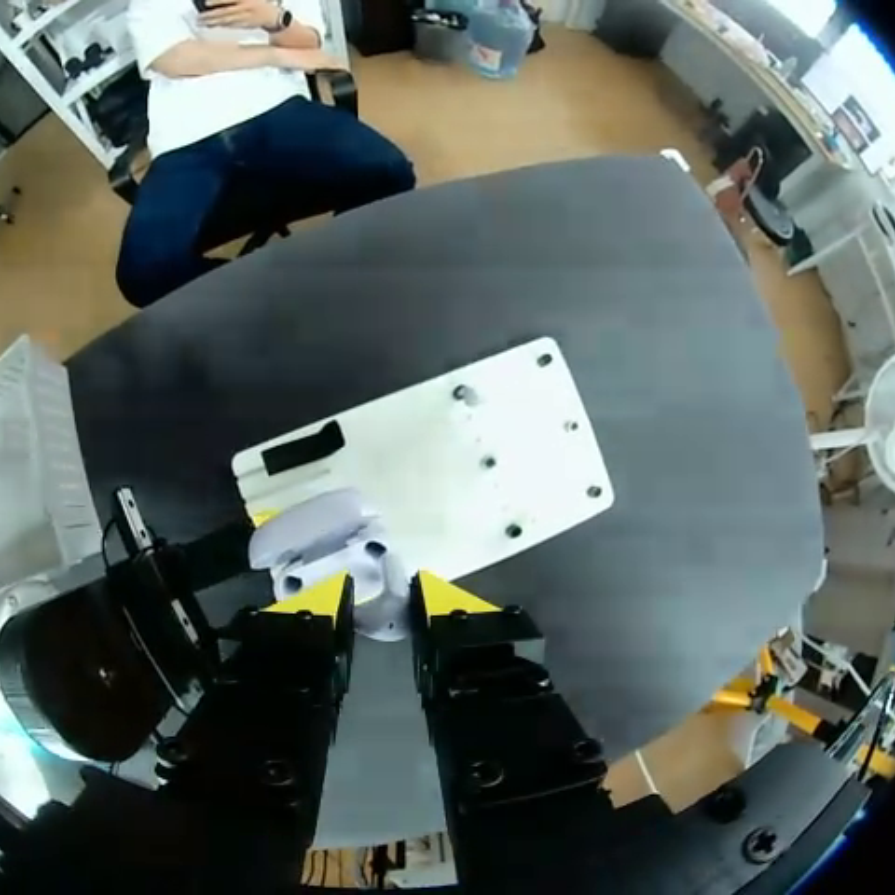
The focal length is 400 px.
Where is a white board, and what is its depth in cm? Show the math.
Position in the image: (474, 476)
Opposite edges: (392, 394), (458, 576)
Size in the image = √((458 − 392)² + (576 − 394)²) = 194 px
Physical size ≈ 15.9 cm
Depth = focal length × physical size ÷ size in the image = 400 × 15.9 ÷ 194 = 32.8 cm
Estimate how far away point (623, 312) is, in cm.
33.3
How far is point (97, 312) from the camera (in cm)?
117.5
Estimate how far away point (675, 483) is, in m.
0.32
